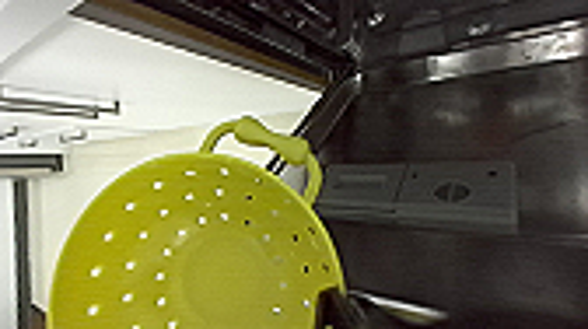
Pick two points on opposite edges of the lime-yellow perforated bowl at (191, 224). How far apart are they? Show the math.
True size ≈ 12.3 cm
Opposite edges: (78, 224), (320, 224)
Size in pixels = 320 - 78 = 242 px
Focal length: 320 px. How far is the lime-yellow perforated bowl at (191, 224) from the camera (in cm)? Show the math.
Distance from the camera = focal length × true size / size in pixels = 320 × 12.3 / 242 = 16.3 cm
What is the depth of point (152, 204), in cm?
17.2
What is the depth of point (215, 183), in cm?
16.9
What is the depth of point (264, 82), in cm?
67.5
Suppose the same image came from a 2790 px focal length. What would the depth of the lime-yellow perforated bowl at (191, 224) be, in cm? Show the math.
Distance from the camera = focal length × true size / size in pixels = 2790 × 12.3 / 242 = 141.8 cm
